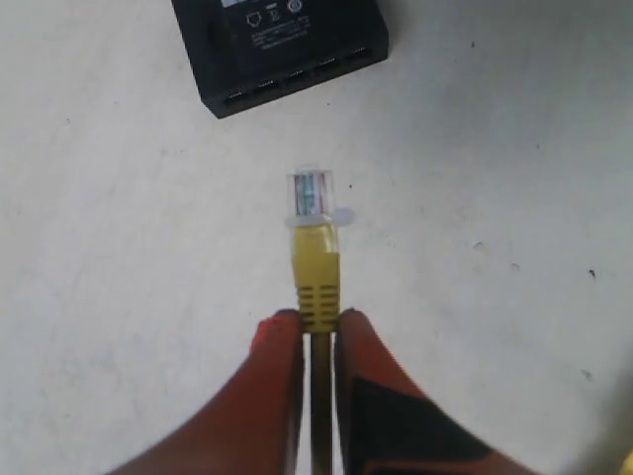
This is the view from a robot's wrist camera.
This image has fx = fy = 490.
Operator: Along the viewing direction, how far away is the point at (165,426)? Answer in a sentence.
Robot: It's about 0.200 meters away.
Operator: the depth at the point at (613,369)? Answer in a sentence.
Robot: The camera is 0.185 meters from the point at (613,369).
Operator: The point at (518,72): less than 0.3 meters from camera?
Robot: Yes
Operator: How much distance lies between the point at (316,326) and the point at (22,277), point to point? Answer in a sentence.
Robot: It's about 0.170 meters.
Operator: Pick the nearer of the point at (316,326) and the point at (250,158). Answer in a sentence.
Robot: It's the point at (316,326).
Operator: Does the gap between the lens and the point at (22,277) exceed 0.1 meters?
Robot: Yes
